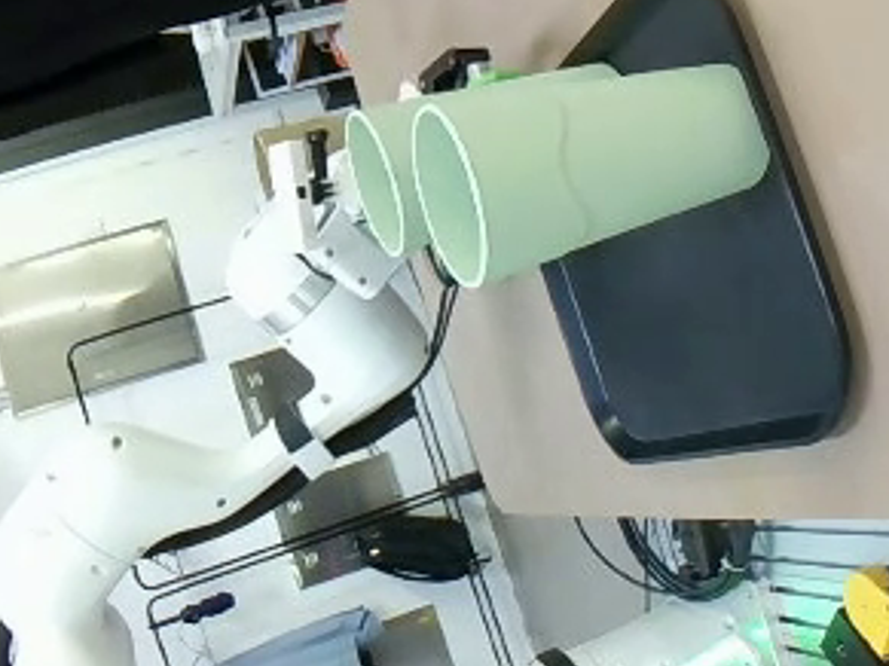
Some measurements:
**Question:** What is the longest dimension of the mint cup at pixel (x=542, y=172)?
**Answer:** 6.6 inches.

**Question:** Find the distance between the mint cup at pixel (x=542, y=172) and the camera.
**Answer:** 18.7 inches.

**Question:** I need the width of the mint cup at pixel (x=542, y=172).
**Answer:** 2.8 inches.

